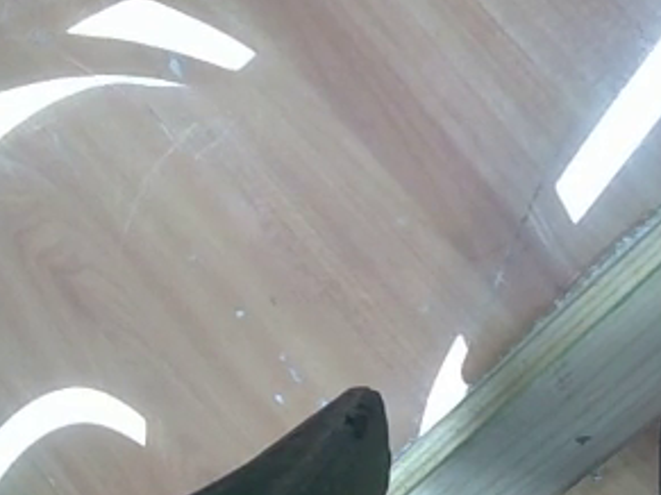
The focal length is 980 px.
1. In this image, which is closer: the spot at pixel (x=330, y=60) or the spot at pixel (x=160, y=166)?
The spot at pixel (x=330, y=60).
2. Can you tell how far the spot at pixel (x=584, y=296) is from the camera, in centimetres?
14.0 centimetres.
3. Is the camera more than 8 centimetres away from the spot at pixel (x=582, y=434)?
Yes.
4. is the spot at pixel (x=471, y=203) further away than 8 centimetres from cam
Yes.
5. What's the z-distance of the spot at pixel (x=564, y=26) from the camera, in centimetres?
13.4 centimetres.
